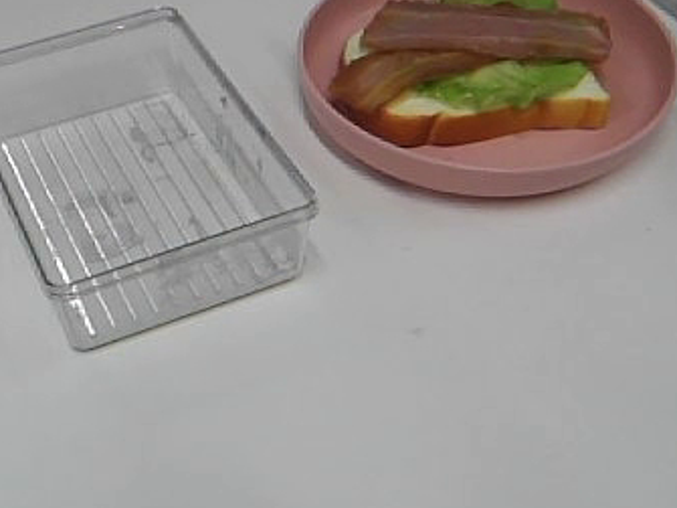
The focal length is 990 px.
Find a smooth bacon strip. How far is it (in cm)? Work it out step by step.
Position in the image: (490, 29)
Endpoints: (369, 24), (609, 36)
Size in the image = √((609 - 369)² + (36 - 24)²) = 240 px
True size ≈ 13.4 cm
Distance from the camera = focal length × true size / size in the image = 990 × 13.4 / 240 = 55.3 cm
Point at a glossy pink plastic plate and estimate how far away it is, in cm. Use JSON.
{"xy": [542, 160], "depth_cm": 54.0}
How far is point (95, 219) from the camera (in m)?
0.53
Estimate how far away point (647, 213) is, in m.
0.52
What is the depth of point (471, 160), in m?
0.54
